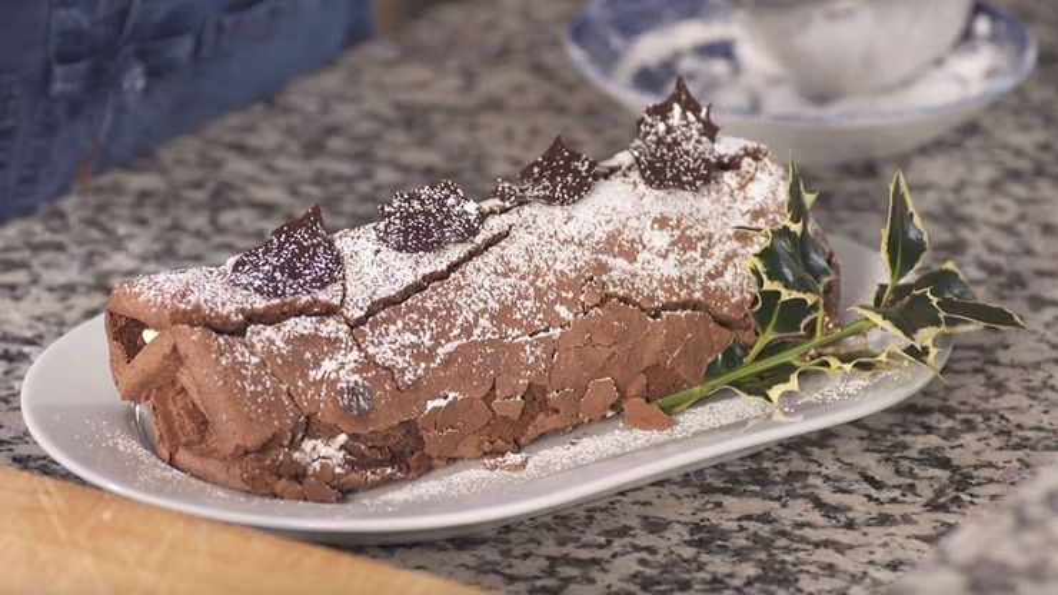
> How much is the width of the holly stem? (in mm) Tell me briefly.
Around 4mm, I'd say.
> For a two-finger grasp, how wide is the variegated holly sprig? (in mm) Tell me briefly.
Best guess: 74mm.
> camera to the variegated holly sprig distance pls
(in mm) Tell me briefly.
Estimated at 854mm.
